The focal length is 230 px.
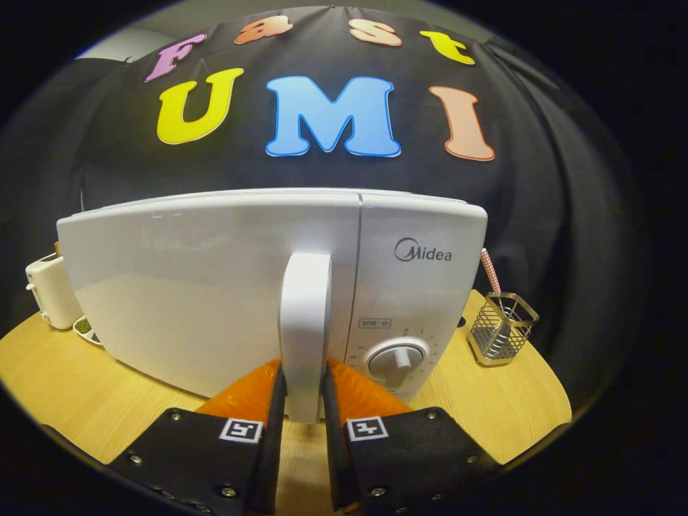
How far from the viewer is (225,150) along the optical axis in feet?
1.685

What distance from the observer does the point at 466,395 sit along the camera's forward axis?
0.230 meters

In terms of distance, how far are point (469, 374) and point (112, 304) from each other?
0.446 metres

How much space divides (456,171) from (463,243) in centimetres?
54.1

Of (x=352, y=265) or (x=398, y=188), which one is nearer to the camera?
(x=352, y=265)

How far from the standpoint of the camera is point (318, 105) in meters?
0.485

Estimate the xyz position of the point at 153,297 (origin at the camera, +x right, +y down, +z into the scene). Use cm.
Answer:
(-13.2, 3.1, 12.3)

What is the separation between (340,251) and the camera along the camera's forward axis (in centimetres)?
11.6

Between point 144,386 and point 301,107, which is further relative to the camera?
point 301,107

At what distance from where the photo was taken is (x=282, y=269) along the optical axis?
11.7 centimetres

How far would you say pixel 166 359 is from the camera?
0.490ft

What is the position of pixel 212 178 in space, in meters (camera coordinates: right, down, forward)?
(-0.347, -0.255, 0.534)

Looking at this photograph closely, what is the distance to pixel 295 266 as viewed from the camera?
0.345 ft

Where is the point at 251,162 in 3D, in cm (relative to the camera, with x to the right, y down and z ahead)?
(-22.9, -28.9, 52.9)

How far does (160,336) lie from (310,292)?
14.9 cm

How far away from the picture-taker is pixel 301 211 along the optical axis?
0.107 m

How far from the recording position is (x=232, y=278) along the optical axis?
0.118 meters

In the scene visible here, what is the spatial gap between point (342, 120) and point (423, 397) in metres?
0.658

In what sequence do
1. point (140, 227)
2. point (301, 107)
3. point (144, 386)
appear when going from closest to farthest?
1. point (140, 227)
2. point (144, 386)
3. point (301, 107)

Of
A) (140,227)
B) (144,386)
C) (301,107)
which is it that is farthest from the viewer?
(301,107)

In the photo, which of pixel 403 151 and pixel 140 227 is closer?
pixel 140 227

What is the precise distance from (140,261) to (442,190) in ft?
2.038

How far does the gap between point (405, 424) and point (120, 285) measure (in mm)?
211
